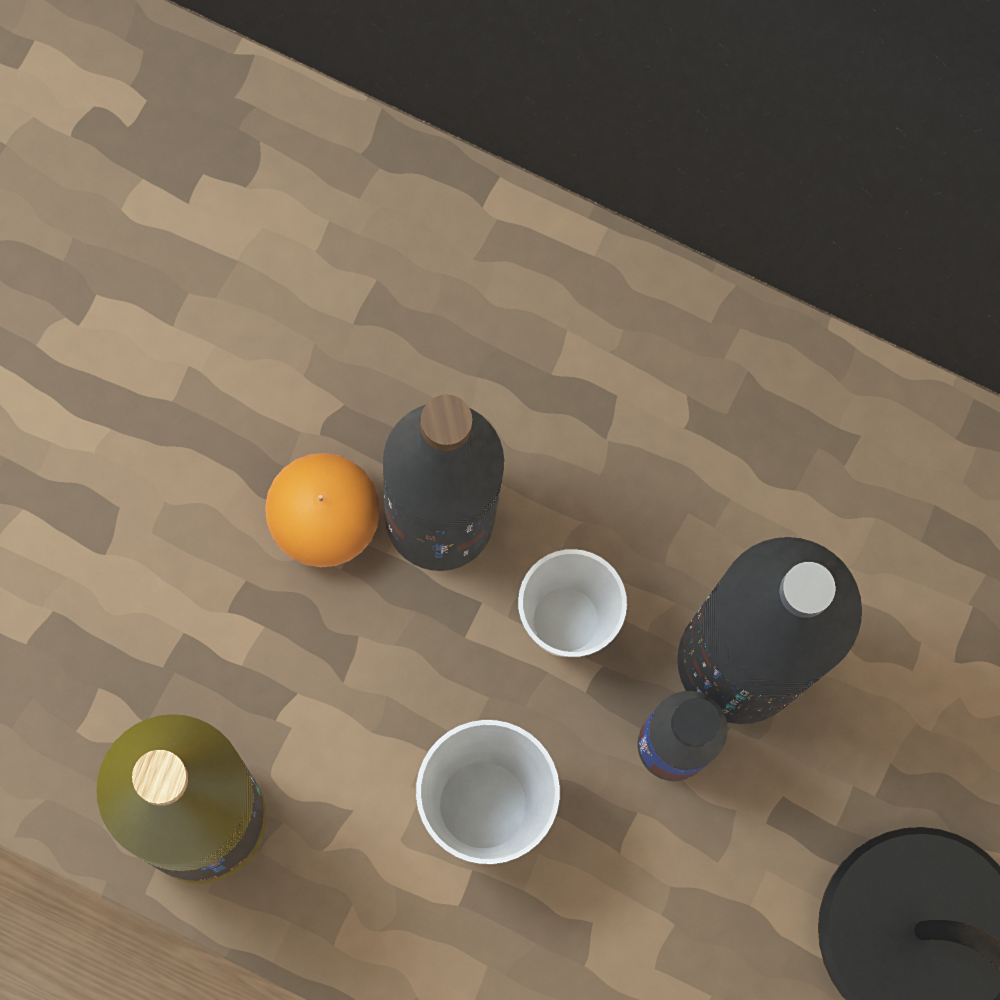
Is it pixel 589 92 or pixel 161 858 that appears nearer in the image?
pixel 161 858

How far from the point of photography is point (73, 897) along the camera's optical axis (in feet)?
7.738

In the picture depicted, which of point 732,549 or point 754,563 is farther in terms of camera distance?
point 732,549

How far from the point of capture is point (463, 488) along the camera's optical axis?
1595 mm

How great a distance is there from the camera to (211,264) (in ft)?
6.032

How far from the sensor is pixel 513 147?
8.088 feet

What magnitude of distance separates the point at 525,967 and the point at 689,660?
0.774 ft

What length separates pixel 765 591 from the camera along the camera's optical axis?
1526mm

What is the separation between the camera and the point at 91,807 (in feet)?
5.779

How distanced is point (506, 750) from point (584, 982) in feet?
0.554

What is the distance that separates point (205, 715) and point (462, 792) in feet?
0.601

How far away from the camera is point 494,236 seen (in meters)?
1.850

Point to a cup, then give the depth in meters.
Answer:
(487, 791), 1.769 meters

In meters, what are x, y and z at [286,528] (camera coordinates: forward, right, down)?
(1.742, -0.143, 0.019)

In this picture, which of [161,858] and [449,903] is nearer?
[161,858]

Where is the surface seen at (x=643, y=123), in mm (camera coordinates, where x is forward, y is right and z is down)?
(2250, 124, -326)

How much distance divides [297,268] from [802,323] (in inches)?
14.17

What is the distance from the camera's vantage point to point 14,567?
1.792m
